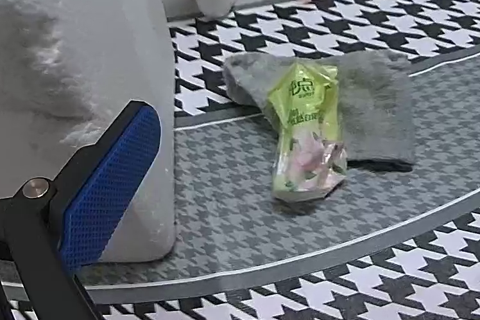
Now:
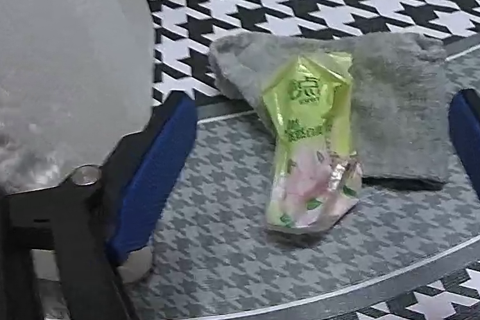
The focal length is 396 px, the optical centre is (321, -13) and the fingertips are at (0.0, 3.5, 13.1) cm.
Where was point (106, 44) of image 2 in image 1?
[146, 54]
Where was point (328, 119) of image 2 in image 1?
[320, 111]
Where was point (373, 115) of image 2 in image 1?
[354, 114]
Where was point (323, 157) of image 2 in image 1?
[317, 136]
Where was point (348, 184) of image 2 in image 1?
[336, 162]
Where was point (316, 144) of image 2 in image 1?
[312, 126]
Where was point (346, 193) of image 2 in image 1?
[335, 170]
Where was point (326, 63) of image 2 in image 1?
[318, 70]
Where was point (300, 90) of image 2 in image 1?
[299, 88]
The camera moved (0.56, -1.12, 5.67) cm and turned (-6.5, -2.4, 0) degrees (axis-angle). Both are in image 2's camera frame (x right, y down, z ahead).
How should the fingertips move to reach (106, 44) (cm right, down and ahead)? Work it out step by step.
Same point in image 1: (146, 54)
Lens distortion: too large to triangulate
Depth ≈ 14.9 cm
Right of the camera ≈ -9.1 cm
Down from the camera ≈ 2.4 cm
Offset = (right, down, depth) − fingertips = (-9.1, 2.4, 14.9) − (0.0, 3.5, 13.1) = (-9.1, -1.1, 1.8) cm
Is that point where the fingertips would close? no
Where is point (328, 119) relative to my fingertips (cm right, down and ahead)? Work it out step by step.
Same point in image 1: (320, 111)
Lens distortion: small
Without the rotation = (320, 111) rotated by (6.5, 2.4, 0) degrees = (336, 63)
Shift in y = 63 − 119 = -56 px
Pixels from centre = 63 − (-13) = 76 px
Depth = (focal length × move down − pixels from centre × move ahead) / shift = (396 × (-1.12) − 76 × 5.67) / (-56) = (-443.52 − 430.92) / (-56) = -874.44 / (-56) = 15.6 cm
Right of the camera ≈ 0.3 cm
Down from the camera ≈ 5.4 cm
Offset = (right, down, depth) − fingertips = (0.3, 5.4, 15.6) − (0.0, 3.5, 13.1) = (0.3, 1.9, 2.5) cm
Is that point where the fingertips would close? no
